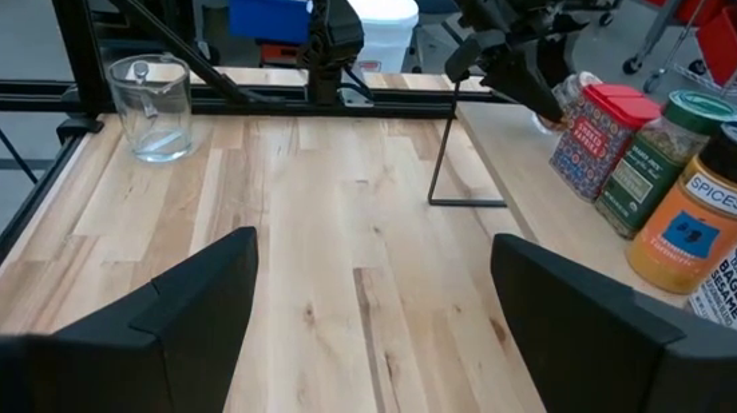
Looking down the gripper's axis, the fingertips are behind the lid at (730, 154) by 14cm.
Measured against the claw, the lid at (730, 154) lies right.
